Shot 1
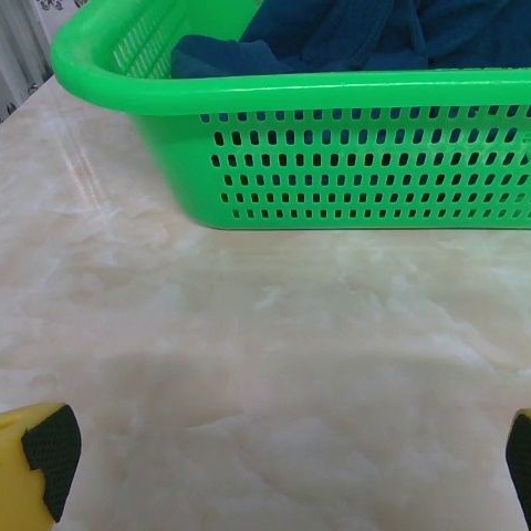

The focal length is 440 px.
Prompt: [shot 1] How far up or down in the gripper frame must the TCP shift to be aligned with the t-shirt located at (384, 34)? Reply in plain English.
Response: To line the gripper up with the t-shirt located at (384, 34) in its own frame, it must move 0.087 m up.

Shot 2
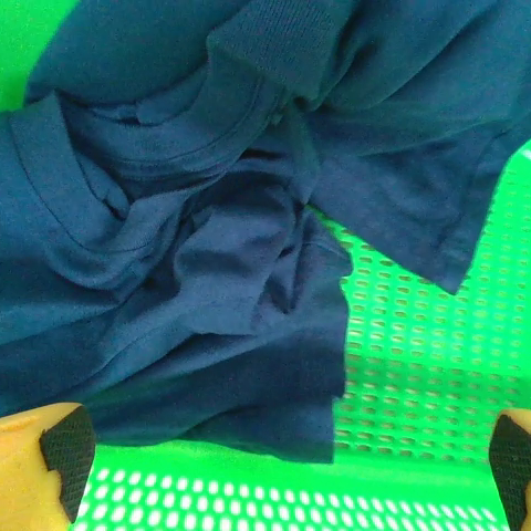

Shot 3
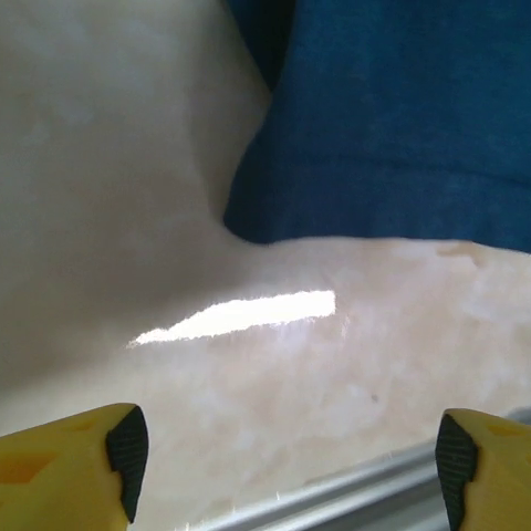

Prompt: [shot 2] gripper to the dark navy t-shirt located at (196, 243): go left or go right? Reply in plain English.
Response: Relative to the gripper, the dark navy t-shirt located at (196, 243) is on the left.

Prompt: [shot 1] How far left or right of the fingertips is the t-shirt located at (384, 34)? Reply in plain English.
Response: Taken left-right from the claw, the t-shirt located at (384, 34) is located 0.064 m to the right.

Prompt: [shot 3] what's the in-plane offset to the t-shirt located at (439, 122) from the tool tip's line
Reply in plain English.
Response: Aiming the tool tip at the t-shirt located at (439, 122) without moving forward requires 0.045 m to the right and 0.054 m up.

